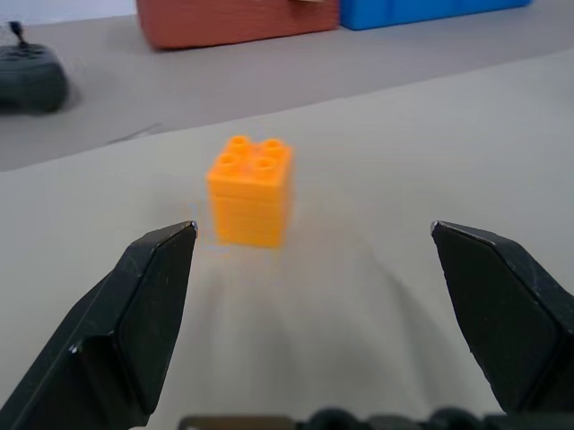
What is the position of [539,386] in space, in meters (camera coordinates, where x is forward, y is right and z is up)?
(0.063, 0.046, -0.031)

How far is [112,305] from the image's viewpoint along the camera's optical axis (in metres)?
0.062

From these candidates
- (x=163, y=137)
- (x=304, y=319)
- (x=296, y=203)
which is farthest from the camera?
(x=163, y=137)

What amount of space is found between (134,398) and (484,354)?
73 mm

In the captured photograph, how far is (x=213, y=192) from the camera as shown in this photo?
0.153 metres

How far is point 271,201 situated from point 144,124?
6.21 inches

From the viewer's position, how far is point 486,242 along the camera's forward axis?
0.080 metres

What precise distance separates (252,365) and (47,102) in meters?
0.261

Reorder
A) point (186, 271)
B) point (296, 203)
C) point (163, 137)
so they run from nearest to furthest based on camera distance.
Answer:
point (186, 271) < point (296, 203) < point (163, 137)

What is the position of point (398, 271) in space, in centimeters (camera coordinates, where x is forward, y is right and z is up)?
(14.8, 4.8, -2.3)

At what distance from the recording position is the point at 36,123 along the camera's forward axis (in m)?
0.266

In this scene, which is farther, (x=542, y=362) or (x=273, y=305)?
(x=273, y=305)

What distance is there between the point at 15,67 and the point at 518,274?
12.85 inches

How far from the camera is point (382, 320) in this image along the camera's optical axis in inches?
5.16

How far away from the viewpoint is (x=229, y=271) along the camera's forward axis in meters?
0.150

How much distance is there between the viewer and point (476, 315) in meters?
0.081

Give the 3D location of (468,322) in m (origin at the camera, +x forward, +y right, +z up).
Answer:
(0.084, 0.044, -0.026)

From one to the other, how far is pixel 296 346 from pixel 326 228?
0.063 meters

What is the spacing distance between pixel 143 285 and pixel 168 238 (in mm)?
18

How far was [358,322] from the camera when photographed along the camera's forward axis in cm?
13.1

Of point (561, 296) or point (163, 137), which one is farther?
point (163, 137)

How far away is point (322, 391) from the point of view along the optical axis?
0.111 metres
